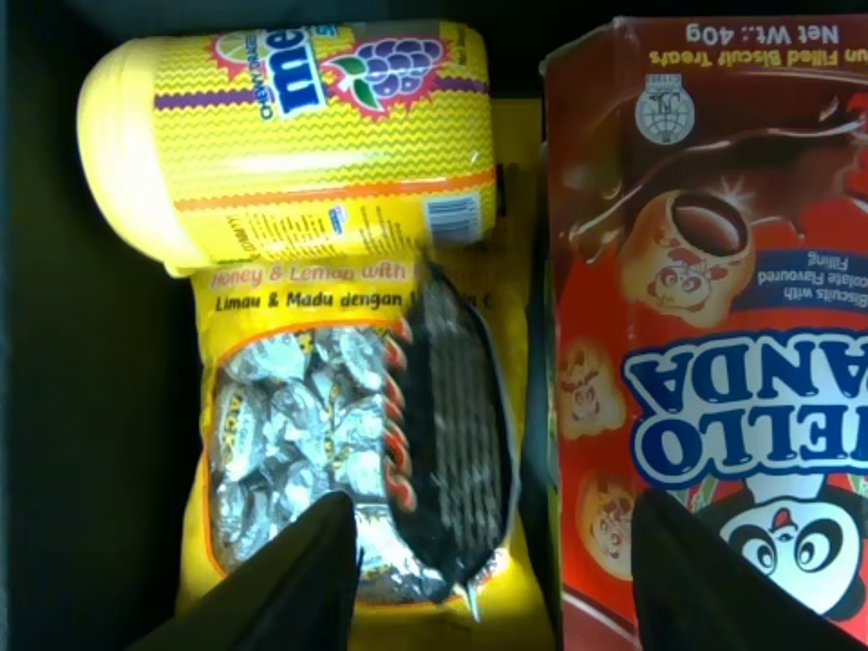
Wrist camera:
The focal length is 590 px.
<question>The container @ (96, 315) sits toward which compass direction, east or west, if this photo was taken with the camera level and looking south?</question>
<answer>East</answer>
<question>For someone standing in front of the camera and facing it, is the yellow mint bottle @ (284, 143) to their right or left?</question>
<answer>Right</answer>
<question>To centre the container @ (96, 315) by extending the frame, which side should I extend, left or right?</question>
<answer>Left</answer>
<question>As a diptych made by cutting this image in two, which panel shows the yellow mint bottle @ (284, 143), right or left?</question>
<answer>Left</answer>
